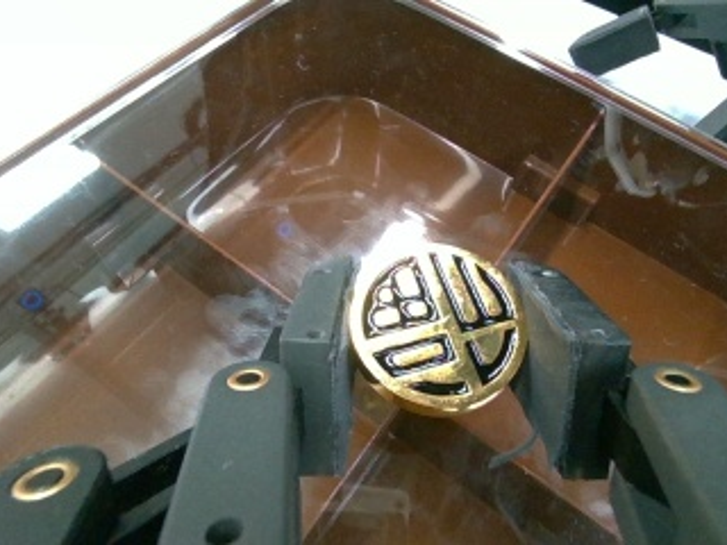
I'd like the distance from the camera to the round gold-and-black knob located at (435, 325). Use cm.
That's 9.1 centimeters.
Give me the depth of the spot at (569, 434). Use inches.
Approximately 2.9 inches.
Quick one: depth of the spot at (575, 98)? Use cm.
That's 17.7 centimeters.
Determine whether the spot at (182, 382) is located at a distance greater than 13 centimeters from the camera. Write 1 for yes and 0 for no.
1
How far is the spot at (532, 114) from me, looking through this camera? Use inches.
7.6 inches.
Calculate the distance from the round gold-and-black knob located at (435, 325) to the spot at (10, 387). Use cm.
Roughly 15.7 centimeters in a straight line.
